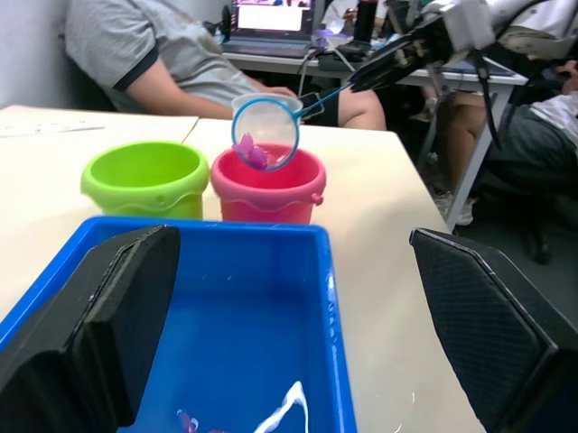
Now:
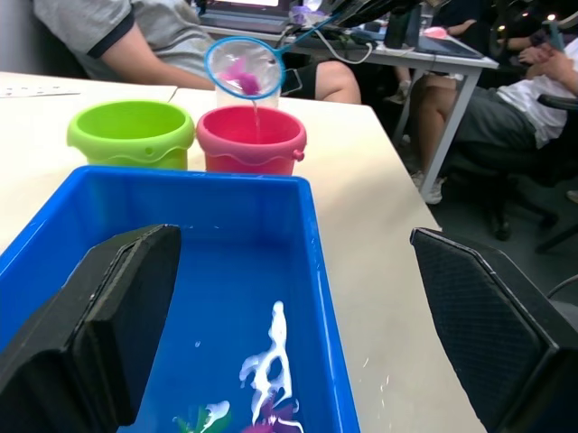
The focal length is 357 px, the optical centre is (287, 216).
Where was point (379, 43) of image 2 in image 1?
hidden
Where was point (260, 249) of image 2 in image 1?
[276, 301]
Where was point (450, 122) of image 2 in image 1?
[480, 141]
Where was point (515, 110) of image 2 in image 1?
[551, 127]
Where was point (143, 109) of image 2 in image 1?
[157, 150]
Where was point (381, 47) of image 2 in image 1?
hidden
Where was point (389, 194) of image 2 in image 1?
hidden
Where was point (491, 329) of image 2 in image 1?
on the gripper
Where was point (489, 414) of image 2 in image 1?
on the gripper
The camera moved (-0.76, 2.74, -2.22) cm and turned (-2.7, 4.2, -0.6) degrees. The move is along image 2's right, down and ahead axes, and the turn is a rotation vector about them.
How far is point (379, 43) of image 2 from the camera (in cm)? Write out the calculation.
Match in image 1: hidden, so can't triangulate
Estimated depth ≈ 103.3 cm
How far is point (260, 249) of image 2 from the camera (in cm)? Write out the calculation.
Match in image 1: (276, 301)
Lens distortion: small
Without the rotation = (276, 301) rotated by (2.7, -4.2, 0.6) degrees = (249, 284)
Shift in y = 284 − 249 = 35 px
Pixels from centre = 284 − 216 = 68 px
Depth = (focal length × move down − pixels from centre × move ahead) / shift = (357 × 2.74 − 68 × (-2.22)) / 35 = (978.18 − (-150.96)) / 35 = 1129.14 / 35 = 32.3 cm
